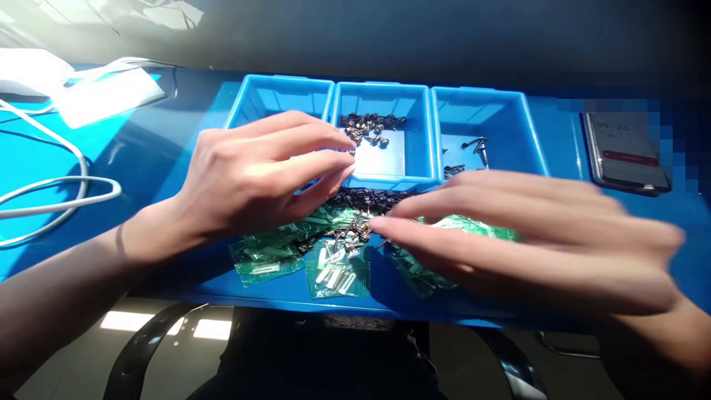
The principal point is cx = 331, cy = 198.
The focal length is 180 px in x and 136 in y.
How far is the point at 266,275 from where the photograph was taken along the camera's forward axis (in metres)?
0.17

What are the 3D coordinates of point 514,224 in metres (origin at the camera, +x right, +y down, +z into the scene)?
(0.073, 0.014, 0.070)

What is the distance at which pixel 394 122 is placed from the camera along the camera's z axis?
0.22 meters

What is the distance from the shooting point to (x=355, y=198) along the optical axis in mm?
186

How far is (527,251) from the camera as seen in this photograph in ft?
0.21

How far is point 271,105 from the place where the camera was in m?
0.22

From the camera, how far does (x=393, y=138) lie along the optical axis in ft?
0.71

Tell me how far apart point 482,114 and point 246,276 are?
1.159 ft

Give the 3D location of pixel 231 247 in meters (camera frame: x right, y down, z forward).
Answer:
(-0.096, 0.062, 0.166)

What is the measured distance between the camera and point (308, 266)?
0.550ft

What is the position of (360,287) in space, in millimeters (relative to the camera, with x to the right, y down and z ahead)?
(26, 111, 163)

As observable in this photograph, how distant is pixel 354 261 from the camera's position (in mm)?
170

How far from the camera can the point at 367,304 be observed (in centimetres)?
16.0
